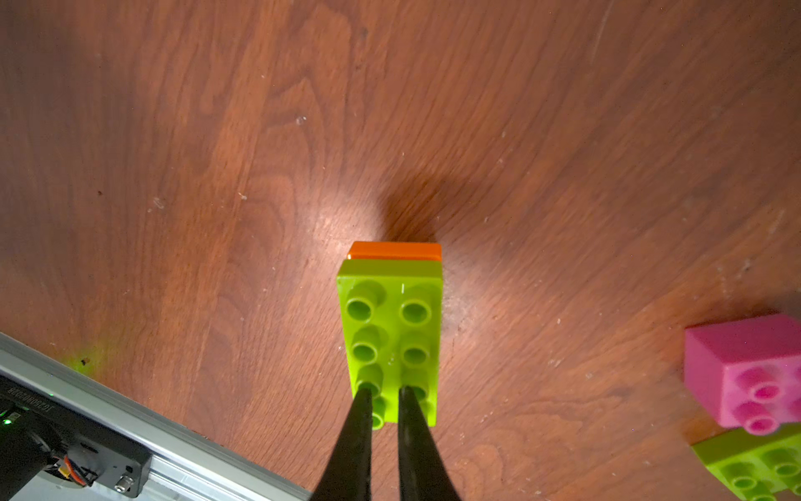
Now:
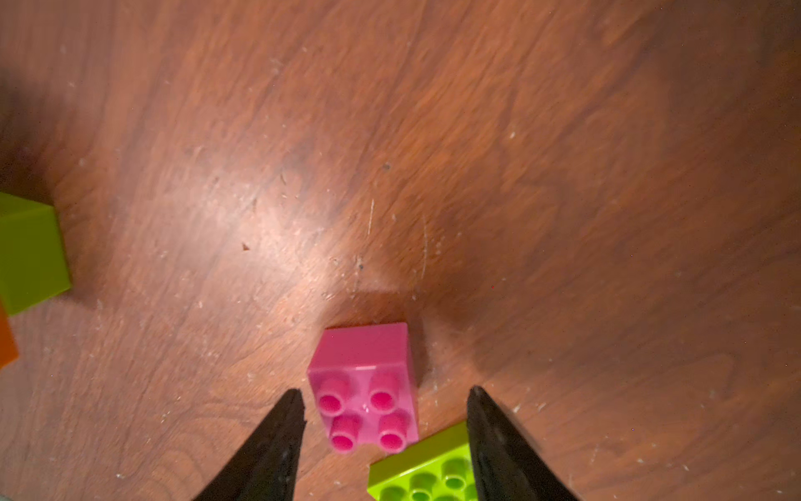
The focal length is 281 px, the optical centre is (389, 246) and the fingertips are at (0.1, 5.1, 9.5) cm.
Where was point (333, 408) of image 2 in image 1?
[767, 395]
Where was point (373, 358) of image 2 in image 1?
[790, 349]
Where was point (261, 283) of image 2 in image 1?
[631, 296]
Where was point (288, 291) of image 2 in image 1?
[657, 299]
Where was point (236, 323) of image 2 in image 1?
[590, 332]
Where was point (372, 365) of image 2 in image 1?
[796, 355]
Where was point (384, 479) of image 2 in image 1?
[726, 456]
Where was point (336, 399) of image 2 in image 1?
[776, 388]
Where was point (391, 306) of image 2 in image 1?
[770, 300]
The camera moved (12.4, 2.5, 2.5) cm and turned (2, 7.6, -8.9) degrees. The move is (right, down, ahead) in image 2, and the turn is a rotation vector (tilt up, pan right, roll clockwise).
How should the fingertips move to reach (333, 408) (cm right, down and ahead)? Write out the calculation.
Match in image 1: (767, 395)
Lens distortion: small
Without the rotation = (767, 395) rotated by (-2, -7.6, 8.9) degrees = (661, 433)
Disparity in x = 661 - 333 = 328 px
Pixels from centre = 661 - 389 = 272 px
Depth = (focal length · move right - pixels from centre · move ahead) / disparity = (281 · 12.4 - 272 · 2.5) / 328 = (3484.4 - 680) / 328 = 2804.4 / 328 = 8.6 cm
Right of the camera ≈ -1.7 cm
Down from the camera ≈ 4.6 cm
Offset = (right, down, depth) - fingertips = (-1.7, 4.6, 8.6) - (0.1, 5.1, 9.5) = (-1.8, -0.5, -0.9) cm
Between the fingers? yes
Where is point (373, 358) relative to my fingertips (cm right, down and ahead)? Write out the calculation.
Match in image 1: (790, 349)
Lens distortion: small
Without the rotation = (790, 349) rotated by (-2, -7.6, 8.9) degrees = (682, 394)
Disparity in x = 682 - 373 = 309 px
Pixels from centre = 682 - 389 = 293 px
Depth = (focal length · move right - pixels from centre · move ahead) / disparity = (281 · 12.4 - 293 · 2.5) / 309 = (3484.4 - 732.5) / 309 = 2751.9 / 309 = 8.9 cm
Right of the camera ≈ -0.5 cm
Down from the camera ≈ 3.3 cm
Offset = (right, down, depth) - fingertips = (-0.5, 3.3, 8.9) - (0.1, 5.1, 9.5) = (-0.6, -1.8, -0.6) cm
Between the fingers? no
